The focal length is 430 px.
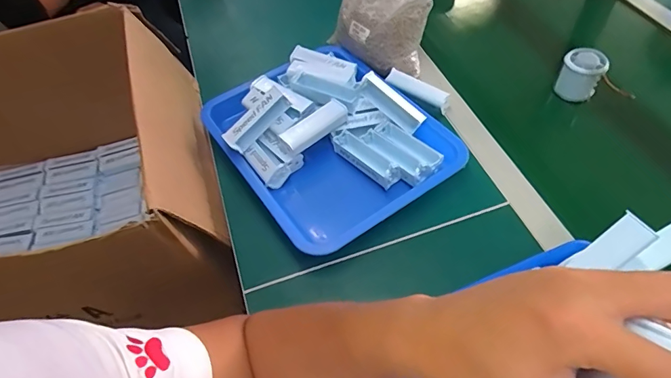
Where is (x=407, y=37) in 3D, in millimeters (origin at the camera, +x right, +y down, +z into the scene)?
(110, -232, 662)

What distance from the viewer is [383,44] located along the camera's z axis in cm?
66.0

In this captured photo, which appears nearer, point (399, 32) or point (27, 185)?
point (399, 32)

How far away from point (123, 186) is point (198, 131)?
0.265 m

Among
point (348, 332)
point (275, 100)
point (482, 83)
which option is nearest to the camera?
point (348, 332)

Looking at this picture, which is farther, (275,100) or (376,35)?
(376,35)

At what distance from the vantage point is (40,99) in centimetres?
78.1

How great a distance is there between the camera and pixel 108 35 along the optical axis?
68.0cm

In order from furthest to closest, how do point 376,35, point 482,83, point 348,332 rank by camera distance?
point 482,83, point 376,35, point 348,332

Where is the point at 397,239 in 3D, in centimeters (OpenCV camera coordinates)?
(7.6, 6.2, 52.9)

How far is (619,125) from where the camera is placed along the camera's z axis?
0.725 m

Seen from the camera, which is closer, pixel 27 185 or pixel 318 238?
pixel 318 238

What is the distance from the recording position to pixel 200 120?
0.662 metres

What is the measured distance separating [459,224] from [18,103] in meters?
0.799

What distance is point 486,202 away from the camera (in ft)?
1.808

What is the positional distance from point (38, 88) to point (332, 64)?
1.747ft

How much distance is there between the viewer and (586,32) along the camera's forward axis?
91.1 centimetres

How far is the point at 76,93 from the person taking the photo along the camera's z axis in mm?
786

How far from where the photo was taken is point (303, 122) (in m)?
0.592

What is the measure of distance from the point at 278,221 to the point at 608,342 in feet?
1.258

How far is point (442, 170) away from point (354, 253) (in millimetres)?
157

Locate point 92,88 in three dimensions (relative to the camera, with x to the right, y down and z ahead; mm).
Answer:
(-444, -184, 781)

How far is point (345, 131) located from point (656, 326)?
0.465 m
